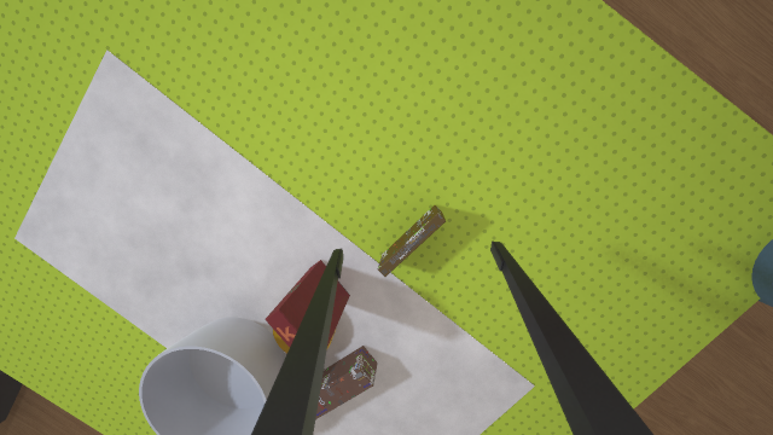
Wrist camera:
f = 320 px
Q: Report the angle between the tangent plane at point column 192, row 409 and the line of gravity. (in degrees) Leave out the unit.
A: 8
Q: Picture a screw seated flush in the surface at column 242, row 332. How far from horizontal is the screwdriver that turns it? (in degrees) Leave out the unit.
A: 8
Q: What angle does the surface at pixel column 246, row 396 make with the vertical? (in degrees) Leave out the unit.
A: 90
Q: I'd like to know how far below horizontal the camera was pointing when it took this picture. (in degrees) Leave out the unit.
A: 77
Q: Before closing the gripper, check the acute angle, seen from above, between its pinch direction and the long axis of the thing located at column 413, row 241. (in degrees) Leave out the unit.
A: 42
